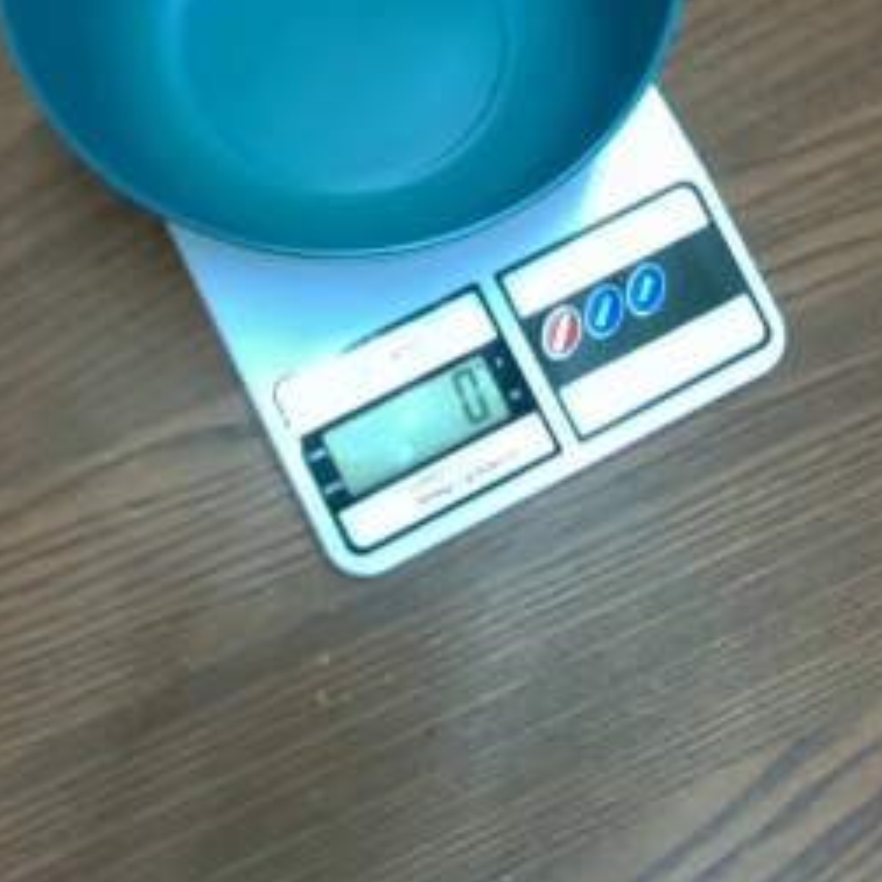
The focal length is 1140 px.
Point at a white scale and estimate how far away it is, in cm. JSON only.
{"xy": [463, 365], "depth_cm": 33.3}
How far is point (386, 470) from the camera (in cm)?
32.8
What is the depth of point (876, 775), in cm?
33.0
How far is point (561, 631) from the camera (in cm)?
33.6
